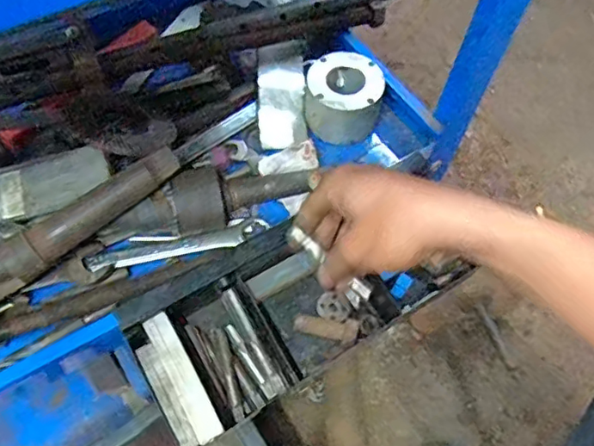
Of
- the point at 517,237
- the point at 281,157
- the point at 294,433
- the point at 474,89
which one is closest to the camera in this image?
the point at 517,237

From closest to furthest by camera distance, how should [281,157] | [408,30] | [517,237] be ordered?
[517,237] < [281,157] < [408,30]

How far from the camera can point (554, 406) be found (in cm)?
80.7

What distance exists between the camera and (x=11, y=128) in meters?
0.549

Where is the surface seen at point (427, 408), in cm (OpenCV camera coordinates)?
(18.3, 26.0, 81.0)

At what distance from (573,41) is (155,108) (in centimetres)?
100.2

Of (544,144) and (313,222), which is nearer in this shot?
(313,222)

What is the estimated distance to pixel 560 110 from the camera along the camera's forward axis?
1105 mm

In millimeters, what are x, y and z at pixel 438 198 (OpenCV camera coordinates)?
(86, -15, 349)

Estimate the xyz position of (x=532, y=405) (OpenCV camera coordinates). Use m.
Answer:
(0.331, 0.256, 0.814)

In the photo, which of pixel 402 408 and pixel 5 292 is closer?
pixel 5 292

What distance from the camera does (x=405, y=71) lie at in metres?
1.146

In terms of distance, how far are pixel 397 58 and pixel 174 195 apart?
2.674 feet

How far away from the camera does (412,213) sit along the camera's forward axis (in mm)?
351

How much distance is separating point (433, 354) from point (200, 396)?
504 mm

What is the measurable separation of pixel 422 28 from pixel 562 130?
1.133 feet

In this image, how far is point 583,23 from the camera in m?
1.222

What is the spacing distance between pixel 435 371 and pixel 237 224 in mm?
459

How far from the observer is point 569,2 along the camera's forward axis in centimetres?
123.4

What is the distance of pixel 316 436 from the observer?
0.764 meters

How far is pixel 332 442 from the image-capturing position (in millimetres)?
715

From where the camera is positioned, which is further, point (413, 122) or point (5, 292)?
point (413, 122)

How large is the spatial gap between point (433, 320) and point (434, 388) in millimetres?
98
